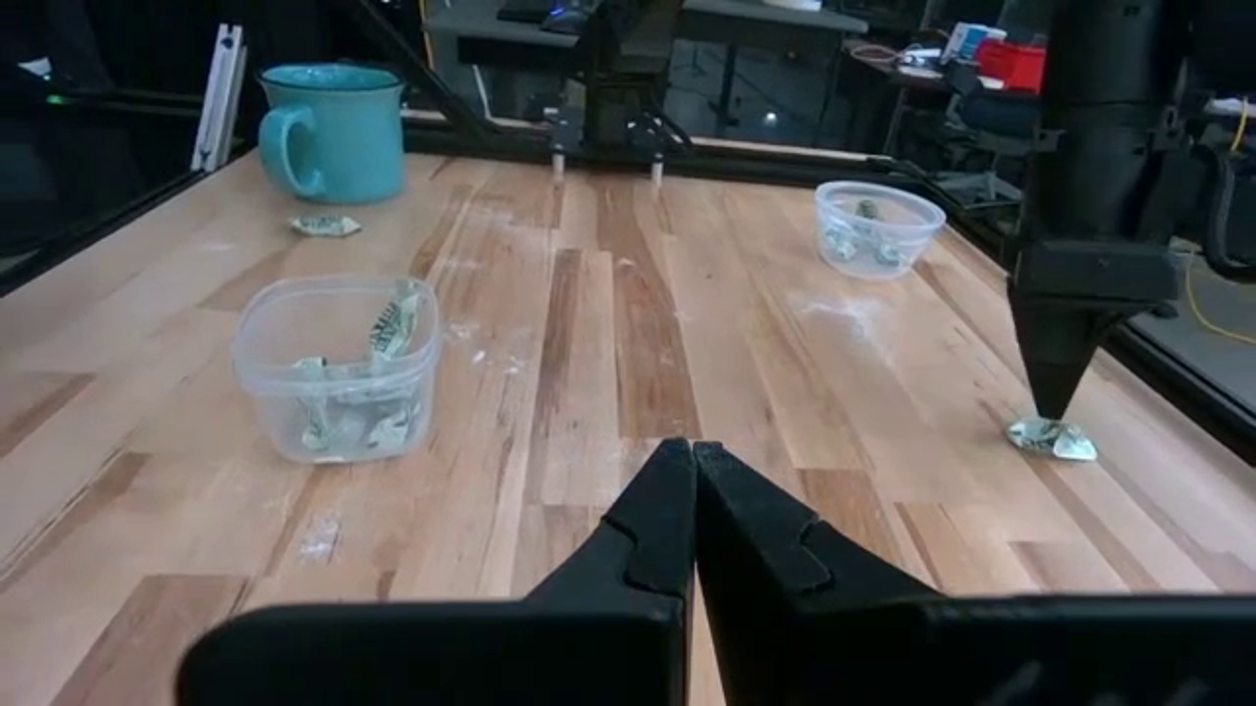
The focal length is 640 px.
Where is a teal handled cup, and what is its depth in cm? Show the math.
Position in the image: (328, 140)
Endpoints: (260, 133), (401, 133)
Span in pixels = 401 - 260 = 141 px
Physical span ≈ 11.0 cm
Depth = focal length × physical span / span in pixels = 640 × 11.0 / 141 = 49.9 cm
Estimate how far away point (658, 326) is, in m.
0.428
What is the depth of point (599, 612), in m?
0.035
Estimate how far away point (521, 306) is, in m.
0.429
